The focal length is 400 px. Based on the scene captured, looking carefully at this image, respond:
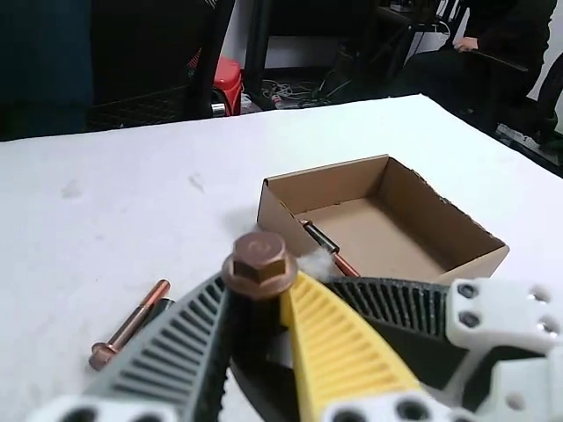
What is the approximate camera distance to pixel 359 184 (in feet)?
1.360

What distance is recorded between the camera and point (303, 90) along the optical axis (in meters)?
2.569

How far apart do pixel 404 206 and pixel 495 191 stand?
0.167m

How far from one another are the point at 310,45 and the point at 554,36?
4.521ft

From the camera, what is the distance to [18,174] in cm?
37.2

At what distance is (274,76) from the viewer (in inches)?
101.85

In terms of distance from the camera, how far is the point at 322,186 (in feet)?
1.260

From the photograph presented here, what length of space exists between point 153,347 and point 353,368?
1.78 inches

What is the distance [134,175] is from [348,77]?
6.985ft

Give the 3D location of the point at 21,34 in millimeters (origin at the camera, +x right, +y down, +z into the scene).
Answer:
(-265, -178, 402)

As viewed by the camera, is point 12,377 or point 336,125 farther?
point 336,125

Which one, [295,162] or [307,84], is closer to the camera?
[295,162]

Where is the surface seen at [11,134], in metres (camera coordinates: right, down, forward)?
(-0.302, -0.085, 0.444)

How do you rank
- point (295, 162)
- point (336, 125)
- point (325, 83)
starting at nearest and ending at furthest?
point (295, 162), point (336, 125), point (325, 83)

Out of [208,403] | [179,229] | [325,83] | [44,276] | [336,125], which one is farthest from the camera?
[325,83]

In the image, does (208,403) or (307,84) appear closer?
(208,403)

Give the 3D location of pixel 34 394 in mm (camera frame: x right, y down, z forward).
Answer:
(-141, 105, 226)

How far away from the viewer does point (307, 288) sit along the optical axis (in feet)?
0.368

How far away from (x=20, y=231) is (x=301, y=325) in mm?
306

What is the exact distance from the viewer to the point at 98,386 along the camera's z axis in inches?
3.14

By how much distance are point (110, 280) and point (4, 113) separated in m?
0.271

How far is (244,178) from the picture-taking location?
1.406 ft

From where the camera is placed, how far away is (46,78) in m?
0.430
